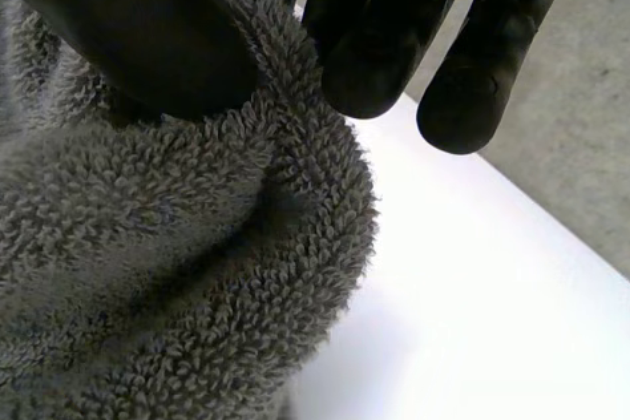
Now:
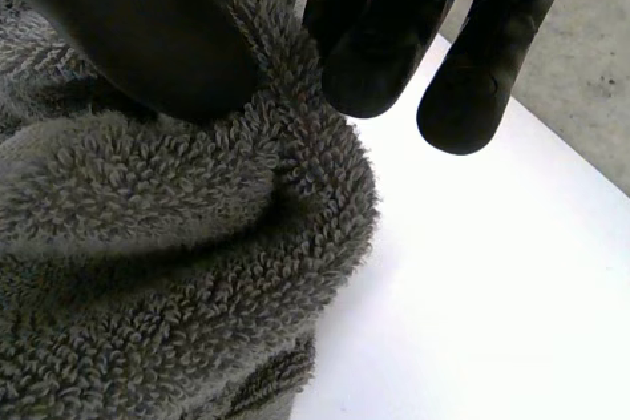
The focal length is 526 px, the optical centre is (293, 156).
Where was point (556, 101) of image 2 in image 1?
[591, 216]
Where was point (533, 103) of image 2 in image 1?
[567, 217]
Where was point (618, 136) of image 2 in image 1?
out of view
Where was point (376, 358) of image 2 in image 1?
out of view
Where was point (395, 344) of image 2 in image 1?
out of view
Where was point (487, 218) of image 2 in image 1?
[521, 353]
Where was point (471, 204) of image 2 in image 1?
[503, 336]
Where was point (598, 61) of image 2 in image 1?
out of view
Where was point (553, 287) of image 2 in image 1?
out of view
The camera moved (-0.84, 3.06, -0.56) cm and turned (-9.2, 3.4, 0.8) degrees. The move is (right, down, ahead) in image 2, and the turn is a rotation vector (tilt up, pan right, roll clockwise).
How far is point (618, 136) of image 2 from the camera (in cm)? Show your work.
In image 1: out of view, so can't triangulate
Depth by eye ≈ 55.1 cm
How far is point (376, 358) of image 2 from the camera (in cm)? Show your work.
In image 1: out of view, so can't triangulate
Depth by eye ≈ 30.1 cm
